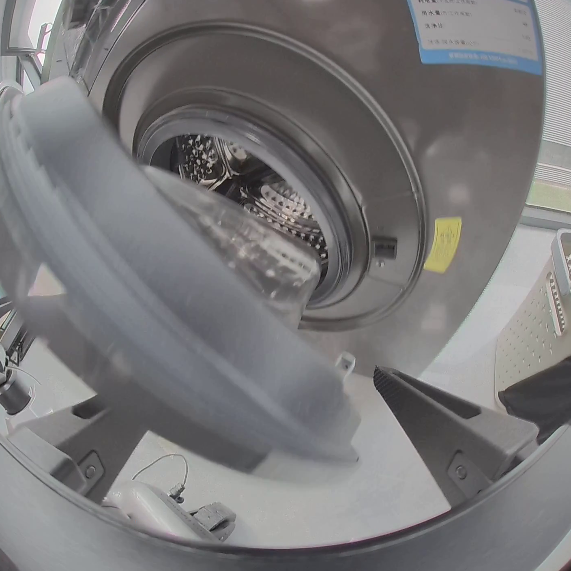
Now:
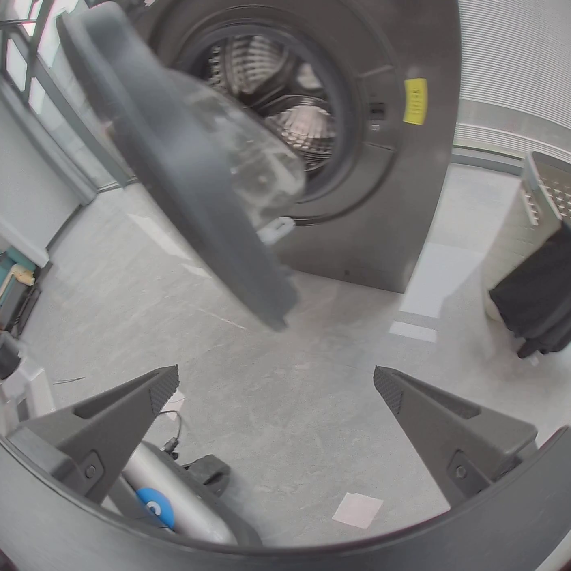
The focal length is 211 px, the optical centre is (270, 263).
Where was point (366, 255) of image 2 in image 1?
[365, 358]
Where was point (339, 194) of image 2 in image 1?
[334, 312]
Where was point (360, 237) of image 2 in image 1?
[358, 346]
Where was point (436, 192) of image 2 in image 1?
[449, 328]
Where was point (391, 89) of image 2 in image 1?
[410, 222]
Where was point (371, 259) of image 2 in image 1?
[370, 361]
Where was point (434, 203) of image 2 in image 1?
[445, 336]
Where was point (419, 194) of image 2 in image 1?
[428, 327]
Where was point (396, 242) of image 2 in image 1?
[399, 355]
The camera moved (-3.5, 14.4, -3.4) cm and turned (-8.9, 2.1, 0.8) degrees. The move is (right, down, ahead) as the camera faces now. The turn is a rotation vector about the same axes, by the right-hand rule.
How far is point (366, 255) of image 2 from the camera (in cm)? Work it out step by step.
Match in image 1: (365, 358)
Lens distortion: too large to triangulate
Depth ≈ 44.6 cm
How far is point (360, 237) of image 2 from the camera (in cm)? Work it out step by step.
Match in image 1: (358, 346)
Lens distortion: too large to triangulate
Depth ≈ 40.5 cm
